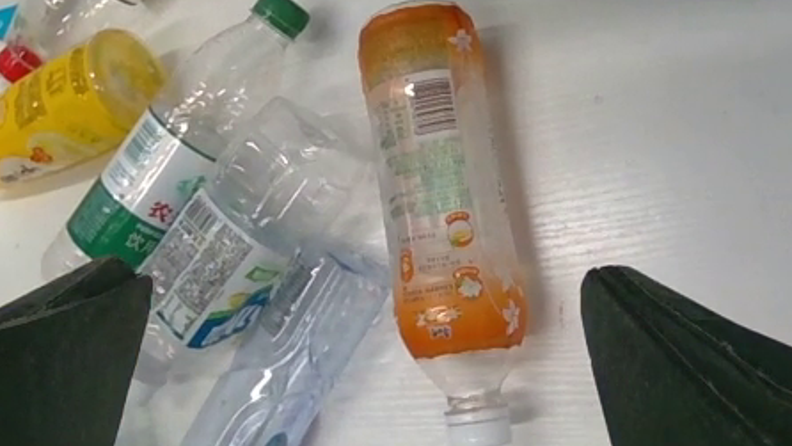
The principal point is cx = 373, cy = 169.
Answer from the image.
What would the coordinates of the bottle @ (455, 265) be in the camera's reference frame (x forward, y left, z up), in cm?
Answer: (35.7, -3.8, -4.5)
